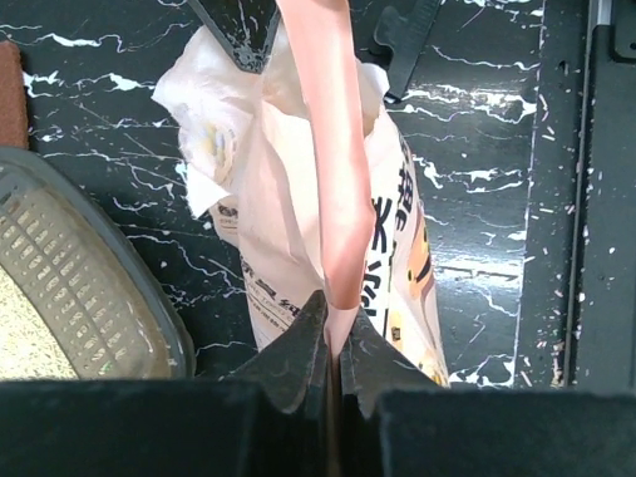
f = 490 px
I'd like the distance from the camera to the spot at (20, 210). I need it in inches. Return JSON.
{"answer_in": 13.7}
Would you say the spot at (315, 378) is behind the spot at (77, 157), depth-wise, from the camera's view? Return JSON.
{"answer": false}
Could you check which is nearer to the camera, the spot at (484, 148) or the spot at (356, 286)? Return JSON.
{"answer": "spot at (356, 286)"}
